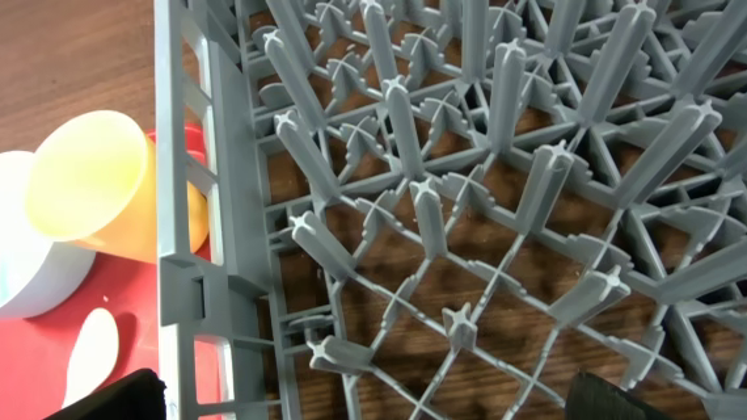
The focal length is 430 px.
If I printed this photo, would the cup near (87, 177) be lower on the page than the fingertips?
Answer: No.
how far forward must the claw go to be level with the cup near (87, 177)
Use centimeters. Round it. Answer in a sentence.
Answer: The cup near (87, 177) lies ahead of the gripper tips, along the gripper axis, by 17 cm.
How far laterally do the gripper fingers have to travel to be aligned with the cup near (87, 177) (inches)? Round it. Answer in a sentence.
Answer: The left-right offset of the cup near (87, 177) with respect to the end effector is 7 in to the left.
